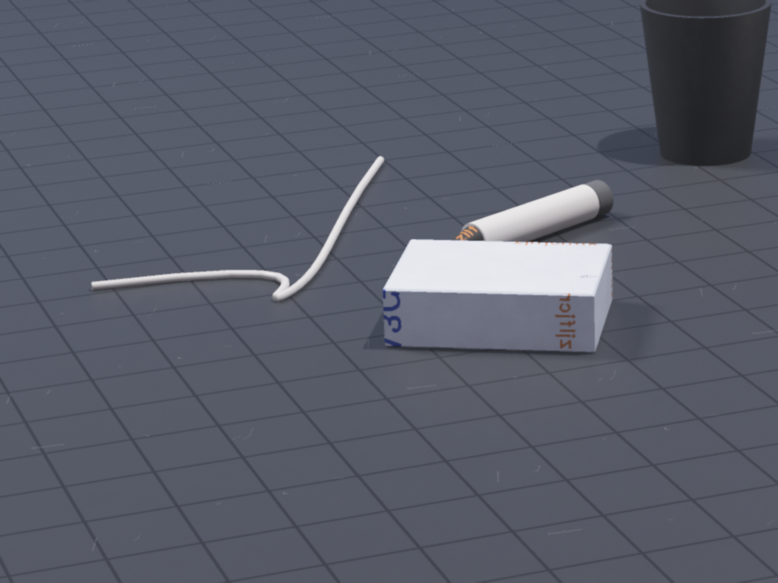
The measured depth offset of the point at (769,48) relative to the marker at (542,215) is 35 cm.
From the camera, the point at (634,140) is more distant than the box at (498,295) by 31 cm.
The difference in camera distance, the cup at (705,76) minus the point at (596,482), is 37 cm.
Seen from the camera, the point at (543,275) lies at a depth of 127 cm.
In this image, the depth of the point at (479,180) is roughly 150 cm.
